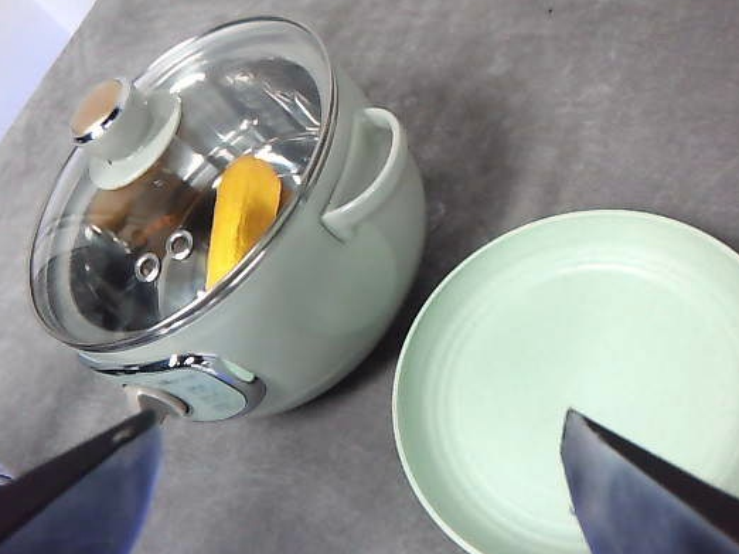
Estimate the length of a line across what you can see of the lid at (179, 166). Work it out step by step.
Real size ≈ 23.1 cm
Edge pixels: (62, 339), (280, 20)
Apparent size = √((280 - 62)² + (339 - 20)²) = 386 px
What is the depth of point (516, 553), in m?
0.314
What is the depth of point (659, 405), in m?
0.316
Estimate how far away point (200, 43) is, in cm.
42.4
